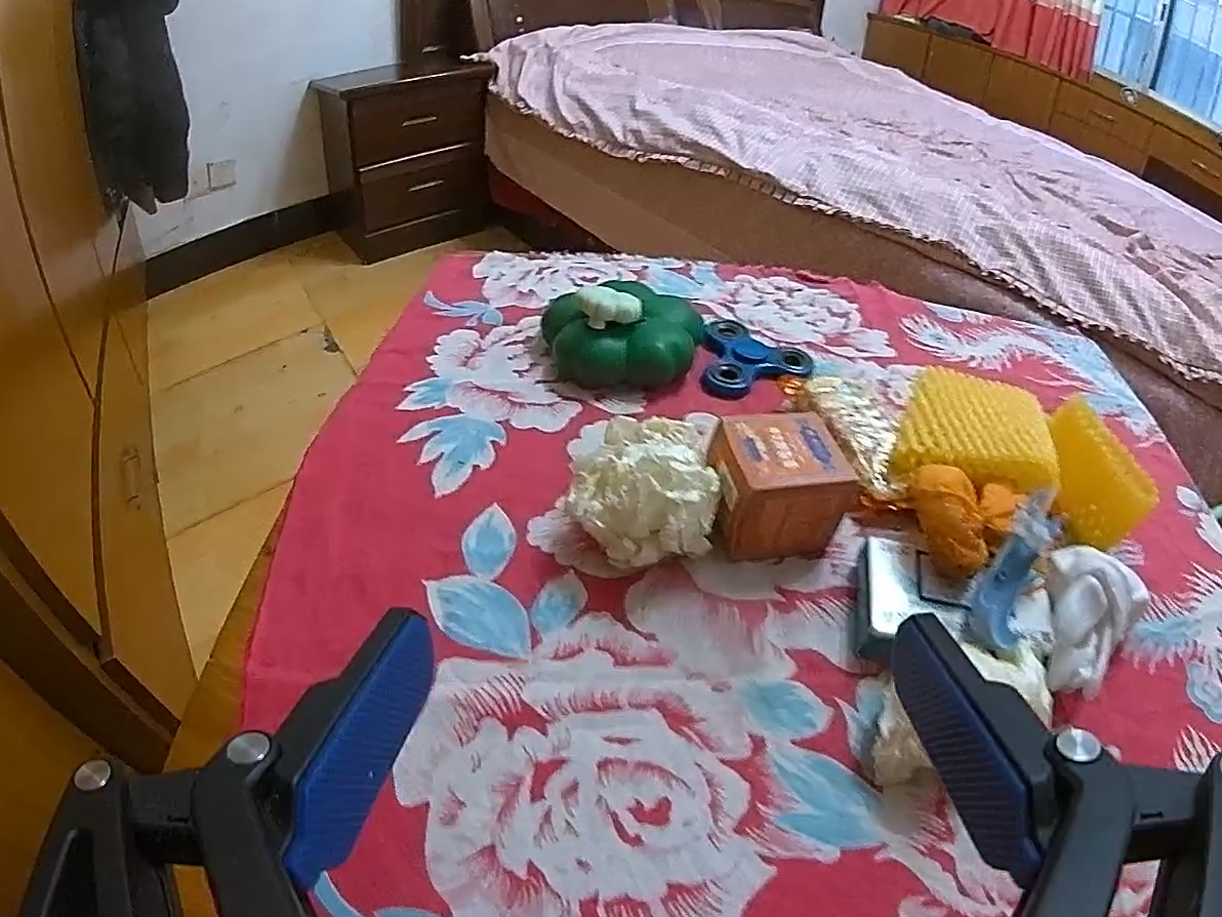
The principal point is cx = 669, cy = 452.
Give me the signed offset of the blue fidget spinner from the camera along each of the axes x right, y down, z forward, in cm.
(4.6, -4.9, 36.8)
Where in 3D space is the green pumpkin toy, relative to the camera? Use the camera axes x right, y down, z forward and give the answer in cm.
(-1.3, -5.9, 34.1)
